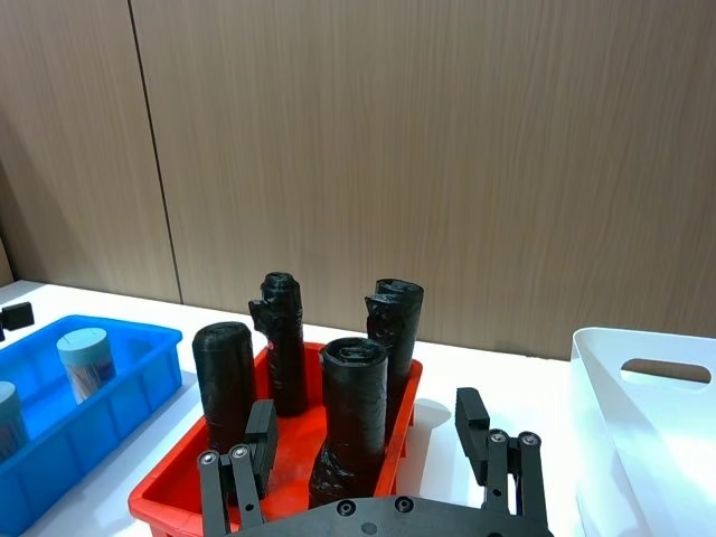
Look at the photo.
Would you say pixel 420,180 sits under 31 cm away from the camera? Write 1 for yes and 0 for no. 0
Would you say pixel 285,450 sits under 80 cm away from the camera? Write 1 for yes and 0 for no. 1
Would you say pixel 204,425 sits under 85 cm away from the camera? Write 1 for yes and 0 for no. 1
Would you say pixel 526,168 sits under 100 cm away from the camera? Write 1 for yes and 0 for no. 1
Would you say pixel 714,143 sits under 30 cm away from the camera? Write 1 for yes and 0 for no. 0
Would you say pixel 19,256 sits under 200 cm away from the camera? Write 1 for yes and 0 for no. 1
